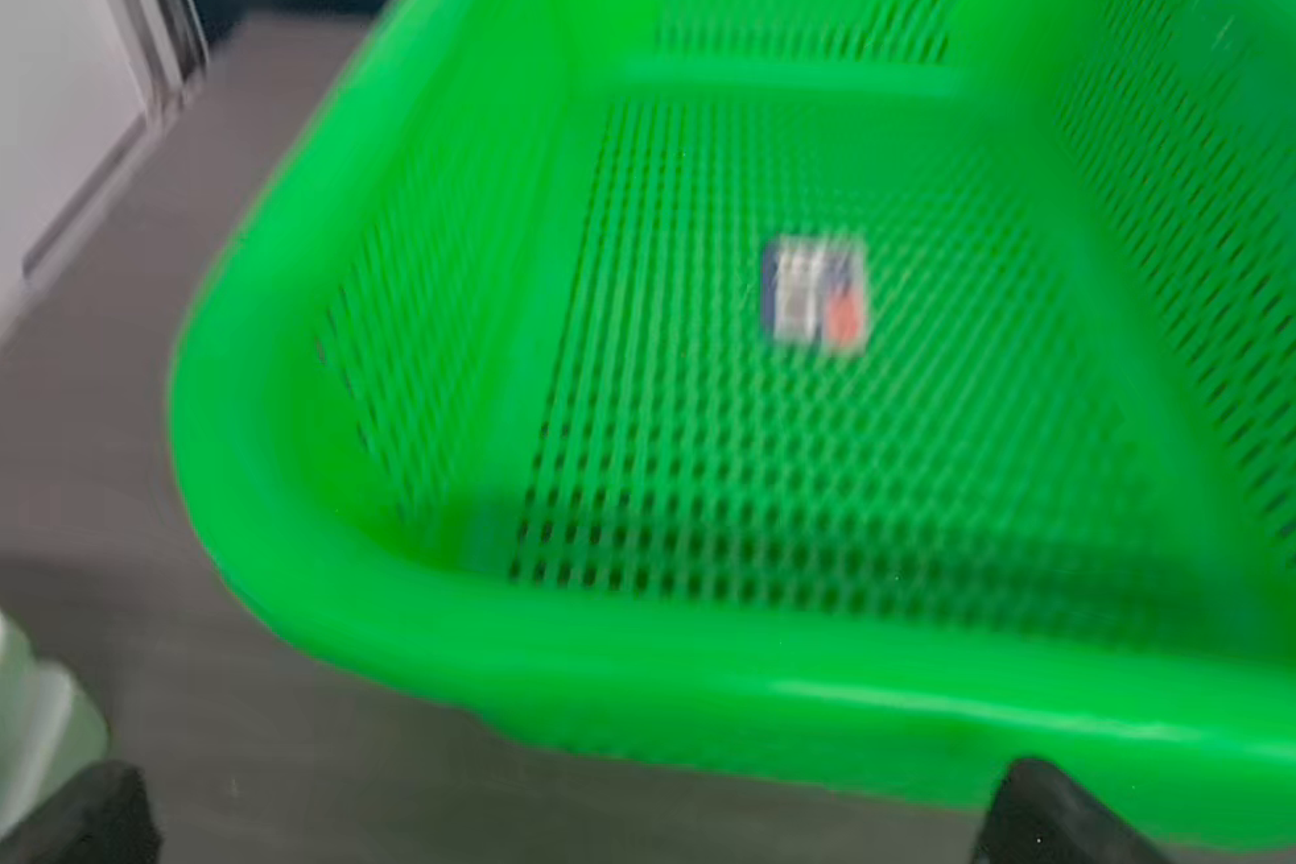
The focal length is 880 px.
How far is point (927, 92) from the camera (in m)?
0.404
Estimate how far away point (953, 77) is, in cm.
40.3
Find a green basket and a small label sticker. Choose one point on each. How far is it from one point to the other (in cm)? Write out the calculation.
Green basket: pixel (1278, 497), depth ≈ 21.5 cm
Small label sticker: pixel (810, 267), depth ≈ 31.8 cm
Difference in the image plane ≈ 10.1 cm
Depth difference = 31.8 - 21.5 = 10.3 cm
Straight-line distance = √(difference in the image plane² + depth difference²) = √(10.1² + 10.3²) = 14.4 cm
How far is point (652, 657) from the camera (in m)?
0.130
